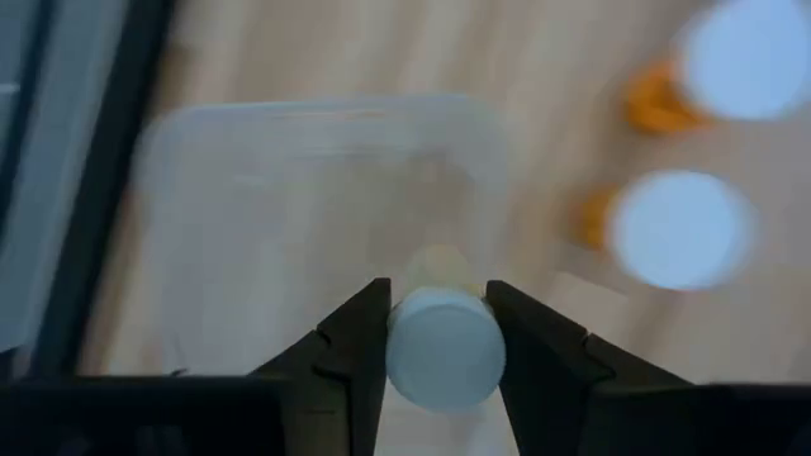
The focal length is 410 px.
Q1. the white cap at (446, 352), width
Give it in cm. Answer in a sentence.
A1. A gripper closing on the white cap at (446, 352) needs an opening of about 2.4 centimeters.

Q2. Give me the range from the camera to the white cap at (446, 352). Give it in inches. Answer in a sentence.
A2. The distance from the camera to the white cap at (446, 352) is 3.3 inches.

